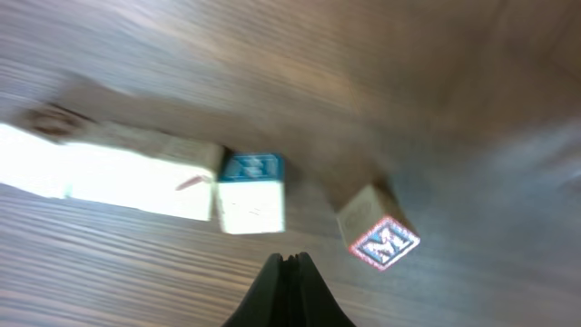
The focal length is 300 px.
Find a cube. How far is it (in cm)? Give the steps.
Location: (379, 239)
Edge pixels: (351, 199), (397, 259)
Apparent size = √((397 − 351)² + (259 − 199)²) = 76 px
True size ≈ 4.1 cm
Distance = focal length × true size ÷ apparent size = 300 × 4.1 ÷ 76 = 16.2 cm
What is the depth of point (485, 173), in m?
0.174
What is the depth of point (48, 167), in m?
0.129
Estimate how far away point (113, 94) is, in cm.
14.4
